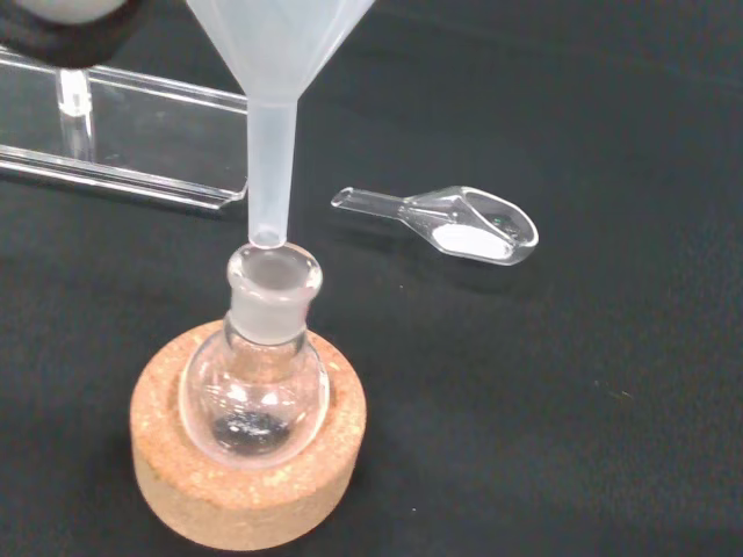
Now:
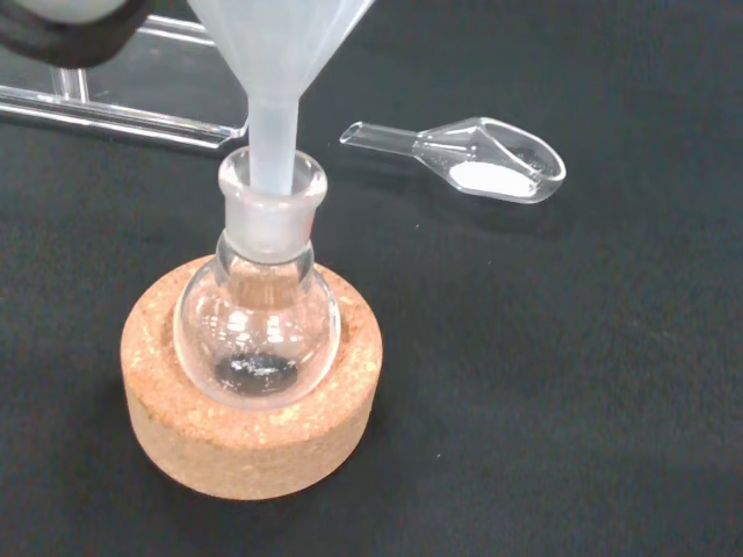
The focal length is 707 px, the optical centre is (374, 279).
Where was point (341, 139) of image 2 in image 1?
[333, 203]
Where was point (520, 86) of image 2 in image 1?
[499, 149]
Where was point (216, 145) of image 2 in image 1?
[217, 206]
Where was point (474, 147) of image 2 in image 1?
[455, 214]
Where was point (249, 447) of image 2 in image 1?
[244, 507]
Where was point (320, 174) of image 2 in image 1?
[317, 269]
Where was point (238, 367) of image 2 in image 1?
[235, 428]
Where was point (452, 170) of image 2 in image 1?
[434, 231]
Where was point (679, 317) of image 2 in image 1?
[638, 378]
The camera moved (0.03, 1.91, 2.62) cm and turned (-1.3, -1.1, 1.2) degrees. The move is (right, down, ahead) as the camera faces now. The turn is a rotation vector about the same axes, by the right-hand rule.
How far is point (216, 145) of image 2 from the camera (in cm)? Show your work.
Match in image 1: (217, 206)
Lens distortion: small
Without the rotation = (217, 206) rotated by (1.3, 1.1, -1.2) degrees = (229, 193)
Shift in y = 193 − 145 = 48 px
Pixels from centre = 193 − 279 = -86 px
Depth = (focal length × move down − pixels from centre × move ahead) ÷ shift = (707 × 1.91 − (-86) × 2.62) ÷ 48 = (1350.37 − (-225.32)) ÷ 48 = 1575.69 ÷ 48 = 32.8 cm
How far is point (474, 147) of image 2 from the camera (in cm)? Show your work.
Match in image 1: (455, 214)
Lens distortion: small
Without the rotation = (455, 214) rotated by (1.3, 1.1, -1.2) degrees = (467, 196)
Shift in y = 196 − 147 = 49 px
Pixels from centre = 196 − 279 = -83 px
Depth = (focal length × move down − pixels from centre × move ahead) ÷ shift = (707 × 1.91 − (-83) × 2.62) ÷ 49 = (1350.37 − (-217.46)) ÷ 49 = 1567.83 ÷ 49 = 32.0 cm
